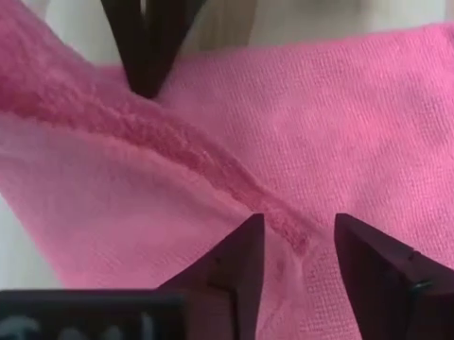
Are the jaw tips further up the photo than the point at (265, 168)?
No

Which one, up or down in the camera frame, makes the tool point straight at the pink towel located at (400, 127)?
Up

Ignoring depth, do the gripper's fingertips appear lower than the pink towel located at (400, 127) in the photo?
Yes

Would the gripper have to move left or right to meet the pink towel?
Right

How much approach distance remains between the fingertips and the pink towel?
4.0 cm

